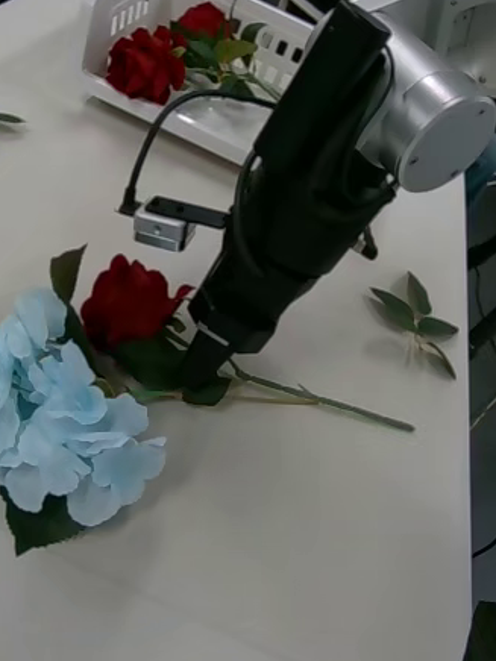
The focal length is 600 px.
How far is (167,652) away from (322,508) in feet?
0.533

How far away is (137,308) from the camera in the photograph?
0.447 metres

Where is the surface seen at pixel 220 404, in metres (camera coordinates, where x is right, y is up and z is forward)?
(-0.023, -0.062, 0.499)

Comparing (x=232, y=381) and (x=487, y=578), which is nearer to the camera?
(x=232, y=381)

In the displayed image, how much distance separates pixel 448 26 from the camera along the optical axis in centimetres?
39.2

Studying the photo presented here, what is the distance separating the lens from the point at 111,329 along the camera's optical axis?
0.451 meters

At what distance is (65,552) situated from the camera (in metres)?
0.377

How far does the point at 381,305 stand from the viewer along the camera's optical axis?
2.175 feet

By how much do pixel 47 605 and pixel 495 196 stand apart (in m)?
2.860

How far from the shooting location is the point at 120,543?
0.394 m

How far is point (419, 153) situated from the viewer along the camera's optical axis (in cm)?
34.2

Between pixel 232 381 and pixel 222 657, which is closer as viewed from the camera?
pixel 222 657

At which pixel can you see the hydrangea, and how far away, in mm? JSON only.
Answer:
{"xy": [56, 417], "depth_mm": 350}

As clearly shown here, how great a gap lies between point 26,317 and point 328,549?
0.906 ft

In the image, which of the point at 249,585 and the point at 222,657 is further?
the point at 249,585

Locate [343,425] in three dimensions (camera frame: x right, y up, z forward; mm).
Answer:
(83, -84, 533)

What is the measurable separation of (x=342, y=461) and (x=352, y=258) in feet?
0.919

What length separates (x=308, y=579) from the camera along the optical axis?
42.6cm
